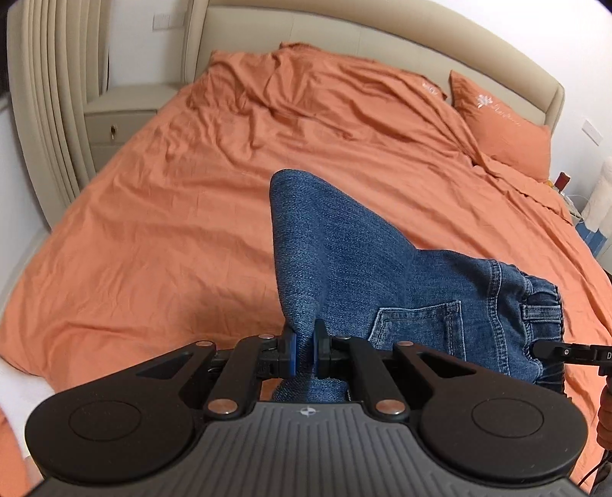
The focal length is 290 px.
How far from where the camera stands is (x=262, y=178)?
485mm

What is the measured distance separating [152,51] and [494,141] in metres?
1.559

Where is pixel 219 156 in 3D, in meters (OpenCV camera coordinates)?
(-0.166, -0.191, 0.518)

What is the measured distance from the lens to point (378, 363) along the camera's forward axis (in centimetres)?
8.2

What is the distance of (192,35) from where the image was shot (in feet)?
2.664

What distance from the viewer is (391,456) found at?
0.044 meters

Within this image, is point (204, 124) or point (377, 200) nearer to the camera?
point (377, 200)

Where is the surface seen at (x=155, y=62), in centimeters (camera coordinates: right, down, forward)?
(-70.2, -90.7, 97.8)

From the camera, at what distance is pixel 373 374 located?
7.5 cm

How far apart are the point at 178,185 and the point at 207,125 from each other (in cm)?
28.5

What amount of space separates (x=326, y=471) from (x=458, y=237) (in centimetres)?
58.2

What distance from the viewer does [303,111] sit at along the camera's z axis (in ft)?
2.383

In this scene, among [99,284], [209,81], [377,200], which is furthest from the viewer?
[209,81]

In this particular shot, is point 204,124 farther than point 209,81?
No

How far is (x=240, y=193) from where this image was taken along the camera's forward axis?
0.453 m

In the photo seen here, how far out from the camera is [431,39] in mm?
845

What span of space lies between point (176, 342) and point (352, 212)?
0.231 meters

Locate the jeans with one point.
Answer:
(344,267)

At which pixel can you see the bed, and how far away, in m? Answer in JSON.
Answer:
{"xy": [172, 229], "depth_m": 0.375}
